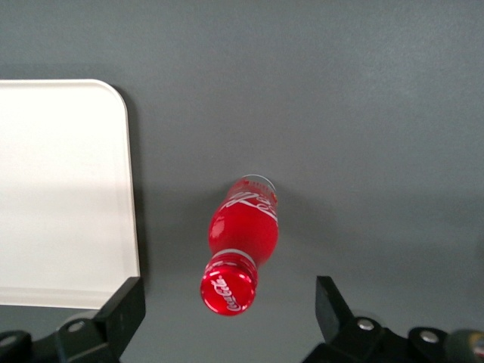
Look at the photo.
What is the remaining forward travel for the fingers to reach the bottle at <243, 230>? In millimeters, please. Answer: 33 mm
wrist cam says up or down from the gripper's centerline for the bottle at <243, 230>? Answer: up
What lateral offset do the fingertips have to make up to be aligned with the bottle at <243, 230>? In millimeters, please. Answer: right by 8 mm
